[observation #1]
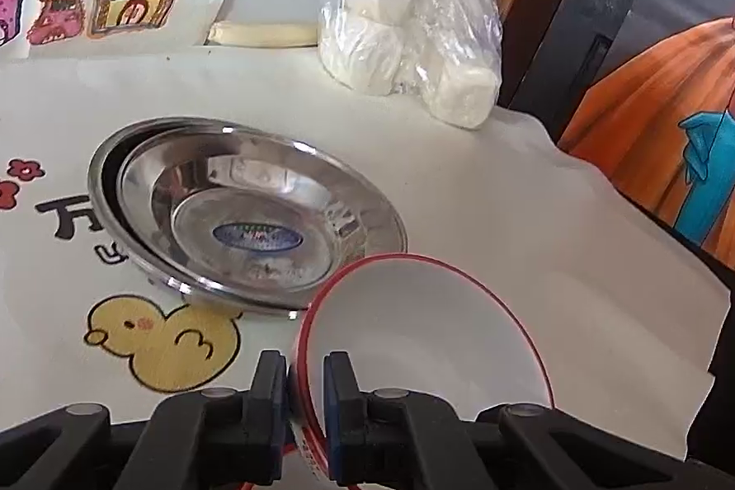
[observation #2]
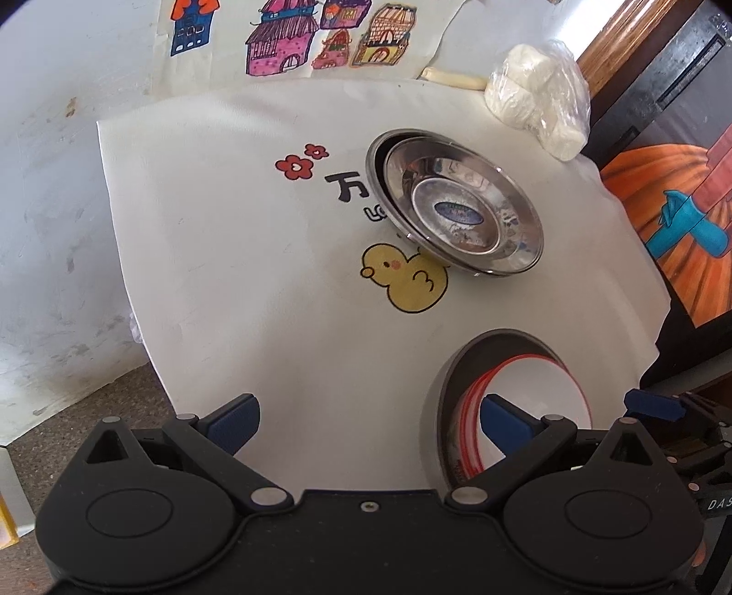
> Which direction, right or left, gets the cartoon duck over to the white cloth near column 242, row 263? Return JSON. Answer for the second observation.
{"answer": "left"}
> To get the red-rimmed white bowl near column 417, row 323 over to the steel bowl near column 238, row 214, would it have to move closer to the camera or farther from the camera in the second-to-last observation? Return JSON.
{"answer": "farther"}
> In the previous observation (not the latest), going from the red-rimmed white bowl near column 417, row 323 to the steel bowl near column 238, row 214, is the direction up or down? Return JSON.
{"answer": "up"}
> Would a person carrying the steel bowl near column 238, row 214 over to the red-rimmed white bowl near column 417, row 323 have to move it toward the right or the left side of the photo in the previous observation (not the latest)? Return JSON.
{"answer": "right"}
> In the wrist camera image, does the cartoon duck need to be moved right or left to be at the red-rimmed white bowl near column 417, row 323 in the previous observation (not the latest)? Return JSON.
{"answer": "right"}
